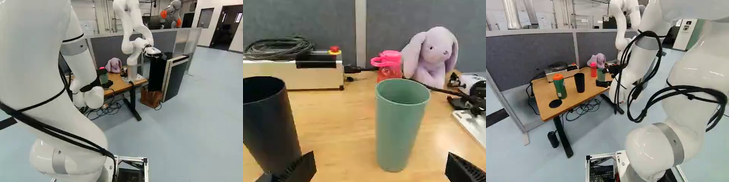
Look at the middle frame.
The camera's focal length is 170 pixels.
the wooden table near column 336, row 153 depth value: 35 centimeters
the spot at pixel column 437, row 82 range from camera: 60 centimeters
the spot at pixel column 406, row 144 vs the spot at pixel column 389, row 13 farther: The spot at pixel column 389, row 13
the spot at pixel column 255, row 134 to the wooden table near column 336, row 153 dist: 16 centimeters
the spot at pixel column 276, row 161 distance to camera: 28 centimeters
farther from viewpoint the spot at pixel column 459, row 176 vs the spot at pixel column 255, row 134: The spot at pixel column 255, row 134
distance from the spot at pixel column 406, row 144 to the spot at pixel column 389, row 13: 59 centimeters
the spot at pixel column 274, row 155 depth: 27 centimeters
